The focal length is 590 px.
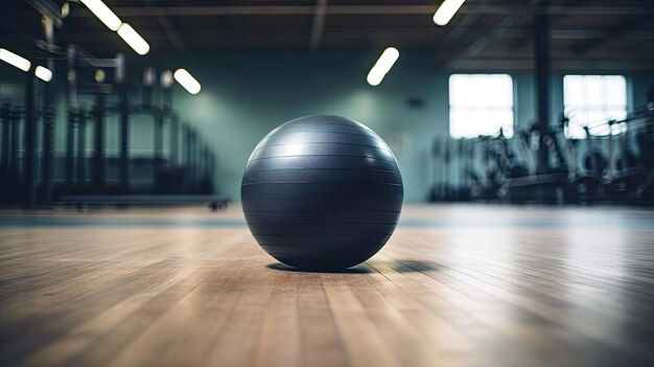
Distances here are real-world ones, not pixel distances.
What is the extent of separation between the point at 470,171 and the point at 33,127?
34.4ft

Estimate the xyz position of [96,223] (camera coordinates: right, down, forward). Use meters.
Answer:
(-1.79, 0.31, 4.60)

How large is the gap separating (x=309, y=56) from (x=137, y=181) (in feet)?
16.1

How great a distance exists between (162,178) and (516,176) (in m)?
6.17

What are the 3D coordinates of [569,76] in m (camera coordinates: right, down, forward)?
(6.16, -2.70, 15.01)

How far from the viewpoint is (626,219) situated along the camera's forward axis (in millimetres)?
5250

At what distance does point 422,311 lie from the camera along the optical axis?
3.59 ft

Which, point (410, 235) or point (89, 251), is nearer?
point (89, 251)

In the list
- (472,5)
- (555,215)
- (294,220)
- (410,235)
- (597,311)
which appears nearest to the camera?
(597,311)

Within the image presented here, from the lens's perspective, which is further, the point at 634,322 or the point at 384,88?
the point at 384,88

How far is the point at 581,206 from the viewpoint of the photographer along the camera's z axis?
9203 millimetres

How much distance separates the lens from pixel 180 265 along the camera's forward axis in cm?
188

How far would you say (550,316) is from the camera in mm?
1040

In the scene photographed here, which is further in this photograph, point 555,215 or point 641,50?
point 641,50

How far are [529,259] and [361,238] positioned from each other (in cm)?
72

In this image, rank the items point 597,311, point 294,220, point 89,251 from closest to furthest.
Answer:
1. point 597,311
2. point 294,220
3. point 89,251

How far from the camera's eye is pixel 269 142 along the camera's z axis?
1.73m

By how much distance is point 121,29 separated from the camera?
32.2 ft

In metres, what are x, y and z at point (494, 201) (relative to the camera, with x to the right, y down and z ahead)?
(3.60, 0.38, 12.73)

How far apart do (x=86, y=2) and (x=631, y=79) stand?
1325cm

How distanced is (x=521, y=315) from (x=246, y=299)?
0.54 metres

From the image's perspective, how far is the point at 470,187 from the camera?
13.7 metres

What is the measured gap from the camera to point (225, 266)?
6.10ft
